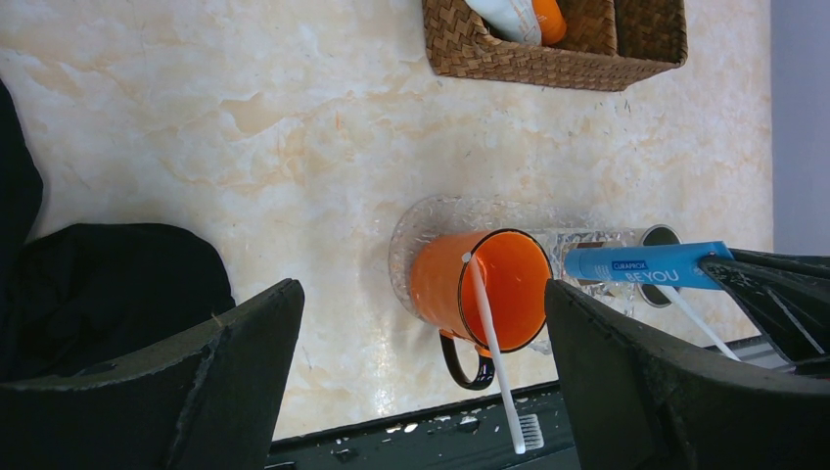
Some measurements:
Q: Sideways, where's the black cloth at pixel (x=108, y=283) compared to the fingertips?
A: left 17.5 cm
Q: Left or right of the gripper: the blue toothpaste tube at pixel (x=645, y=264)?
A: right
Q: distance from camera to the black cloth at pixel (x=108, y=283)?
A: 23.3 cm
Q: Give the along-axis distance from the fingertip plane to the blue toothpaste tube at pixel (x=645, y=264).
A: 11.0 cm
